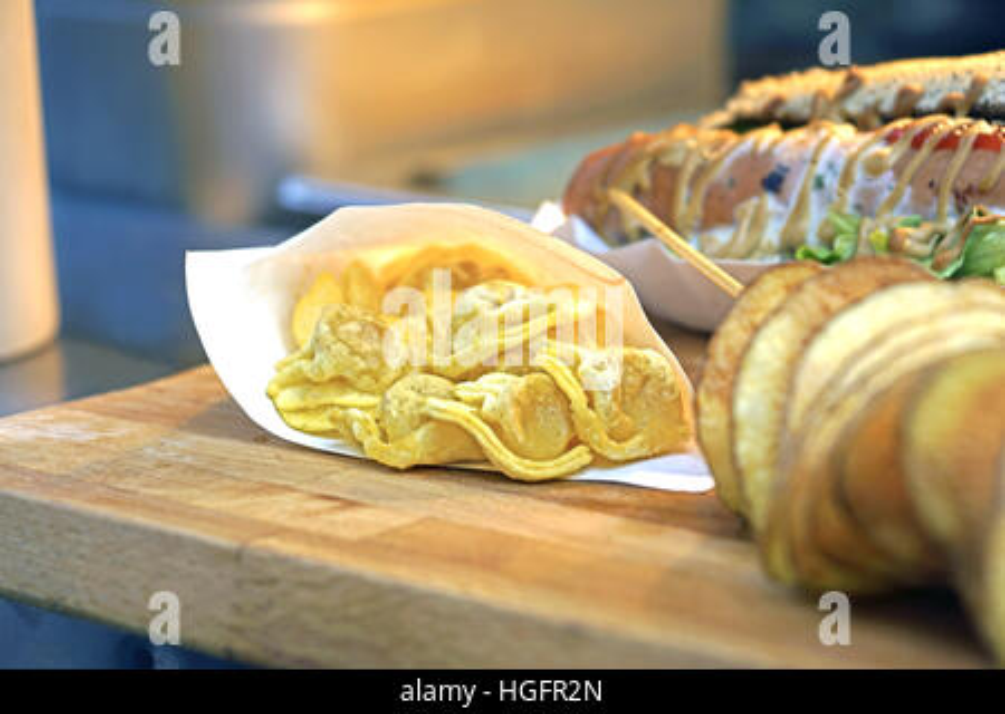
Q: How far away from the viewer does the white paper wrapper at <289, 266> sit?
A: 71.6 cm.
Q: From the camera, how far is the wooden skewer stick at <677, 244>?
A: 73.0 cm.
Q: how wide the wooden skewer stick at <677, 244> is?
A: 0.4 cm.
